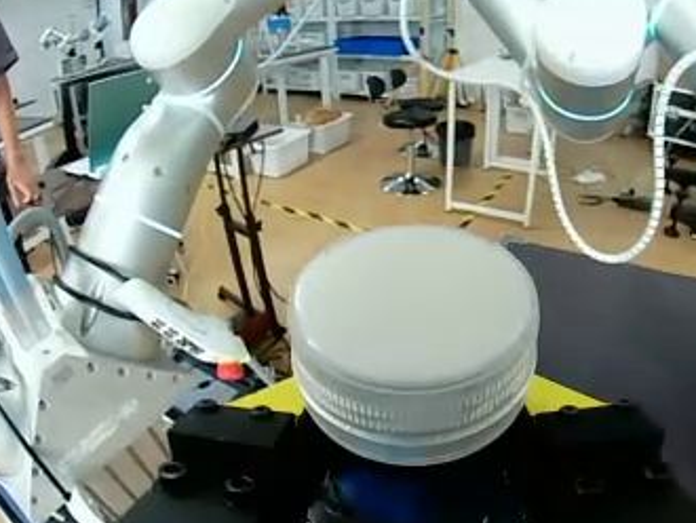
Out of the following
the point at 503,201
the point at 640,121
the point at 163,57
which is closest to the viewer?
the point at 163,57

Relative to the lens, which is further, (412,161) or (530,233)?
(412,161)

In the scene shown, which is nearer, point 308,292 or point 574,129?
point 308,292

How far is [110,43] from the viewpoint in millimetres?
5117

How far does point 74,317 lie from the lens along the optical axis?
1.354 feet

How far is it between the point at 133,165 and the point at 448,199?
6.902ft

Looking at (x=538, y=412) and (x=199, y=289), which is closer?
(x=538, y=412)

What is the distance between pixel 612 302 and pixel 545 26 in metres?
0.344

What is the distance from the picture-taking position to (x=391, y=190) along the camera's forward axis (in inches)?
101.68

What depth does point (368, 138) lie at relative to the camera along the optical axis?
11.279ft

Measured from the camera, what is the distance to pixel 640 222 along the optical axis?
83.21 inches

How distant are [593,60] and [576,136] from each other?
0.419 feet

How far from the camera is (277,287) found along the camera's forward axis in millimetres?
1895

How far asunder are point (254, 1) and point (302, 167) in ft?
8.524

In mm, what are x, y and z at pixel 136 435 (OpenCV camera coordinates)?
(-251, 202, 447)

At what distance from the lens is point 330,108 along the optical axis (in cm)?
343.1

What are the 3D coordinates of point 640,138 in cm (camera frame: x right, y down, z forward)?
(256.9, -107.3, 324.0)

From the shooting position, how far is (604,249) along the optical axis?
1.950 meters

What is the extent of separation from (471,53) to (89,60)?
453.7 centimetres

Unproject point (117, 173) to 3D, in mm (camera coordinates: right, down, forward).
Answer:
(-266, -89, 452)

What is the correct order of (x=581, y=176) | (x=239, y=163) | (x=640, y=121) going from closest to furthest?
(x=239, y=163)
(x=581, y=176)
(x=640, y=121)

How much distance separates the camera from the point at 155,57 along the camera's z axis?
0.422 m

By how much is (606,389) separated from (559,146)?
128.75 inches
